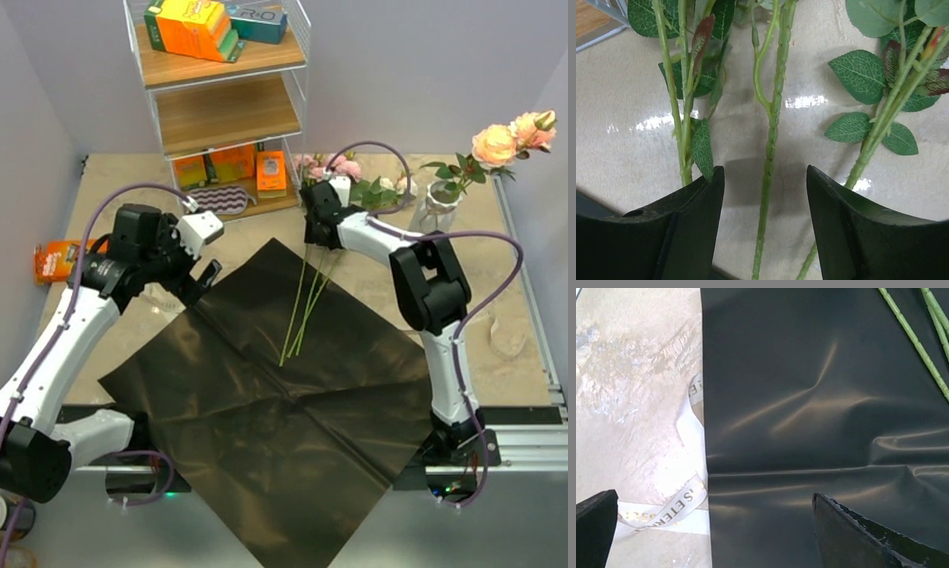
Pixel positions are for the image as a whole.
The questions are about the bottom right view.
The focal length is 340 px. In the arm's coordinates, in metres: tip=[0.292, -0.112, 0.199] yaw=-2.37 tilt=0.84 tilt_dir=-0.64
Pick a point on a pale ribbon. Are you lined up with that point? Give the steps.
Pale ribbon: pixel (684, 491)
Spot straight below the gripper: (753, 465)
Offset right in the picture ≈ -0.070 m
Offset up in the picture ≈ -0.028 m
Picture right, in the arm's axes = (cos(yaw), sin(yaw)) = (cos(-2.37), sin(-2.37)) = (-0.717, -0.697)
Picture up, in the arm's axes = (-sin(yaw), cos(yaw)) = (0.697, -0.717)
Move = offset right · picture right + offset up · picture up = -0.070 · (-0.717, -0.697) + (-0.028) · (0.697, -0.717) = (0.031, 0.069) m
New position = tip + move = (0.292, -0.112) + (0.031, 0.069) = (0.323, -0.043) m
Distance to move = √(0.031² + 0.069²) = 0.076 m
Lined up (within 0.02 m)? 0.076 ≥ 0.02, so no
